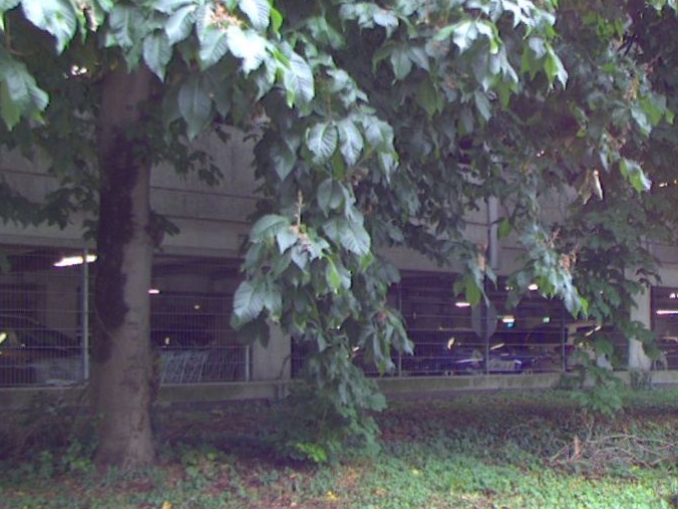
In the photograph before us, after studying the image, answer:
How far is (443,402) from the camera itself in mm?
13370

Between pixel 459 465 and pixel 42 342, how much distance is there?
540 cm

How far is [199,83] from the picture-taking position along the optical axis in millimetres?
3449

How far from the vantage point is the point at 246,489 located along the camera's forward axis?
6.68 meters

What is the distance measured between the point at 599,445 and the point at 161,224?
4.94 meters

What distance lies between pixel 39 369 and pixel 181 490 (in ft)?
19.0

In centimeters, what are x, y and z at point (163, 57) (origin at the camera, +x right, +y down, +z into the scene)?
(-58, -63, 342)

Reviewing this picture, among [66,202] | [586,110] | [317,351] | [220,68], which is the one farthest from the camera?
[66,202]

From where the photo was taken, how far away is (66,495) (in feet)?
20.4

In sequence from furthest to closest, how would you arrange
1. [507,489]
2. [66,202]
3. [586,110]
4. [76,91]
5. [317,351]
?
[66,202], [507,489], [317,351], [586,110], [76,91]

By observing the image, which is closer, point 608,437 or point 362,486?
point 362,486

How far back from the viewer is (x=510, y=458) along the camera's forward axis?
9.04 metres

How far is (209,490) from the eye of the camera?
667 centimetres

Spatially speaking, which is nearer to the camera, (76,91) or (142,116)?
(76,91)

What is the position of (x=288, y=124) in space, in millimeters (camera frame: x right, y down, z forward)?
(-183, -460, 3775)

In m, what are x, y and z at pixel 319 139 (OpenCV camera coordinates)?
(-0.07, -0.40, 3.67)

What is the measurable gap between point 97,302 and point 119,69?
3.84 metres

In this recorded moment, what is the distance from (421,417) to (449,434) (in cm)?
163

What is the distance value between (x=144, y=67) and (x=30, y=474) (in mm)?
3986

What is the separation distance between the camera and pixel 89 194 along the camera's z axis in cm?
785

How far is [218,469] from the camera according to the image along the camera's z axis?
7.23m

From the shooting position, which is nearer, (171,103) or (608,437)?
(171,103)

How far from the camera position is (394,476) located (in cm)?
741
